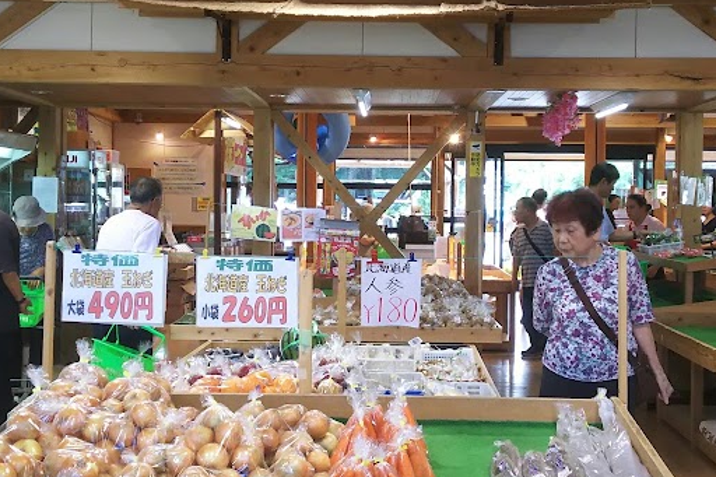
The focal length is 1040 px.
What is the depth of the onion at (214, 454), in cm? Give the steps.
Opposite edges: (195, 456), (229, 456)
True span ≈ 9.9 cm
Span in pixels = 229 − 195 = 34 px
Depth = focal length × true span / span in pixels = 1040 × 9.9 / 34 = 302.8 cm
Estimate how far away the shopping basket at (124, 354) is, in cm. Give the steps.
Opposite edges: (92, 339), (164, 339)
True span ≈ 34.1 cm
Span in pixels = 164 − 92 = 72 px
Depth = focal length × true span / span in pixels = 1040 × 34.1 / 72 = 492.6 cm
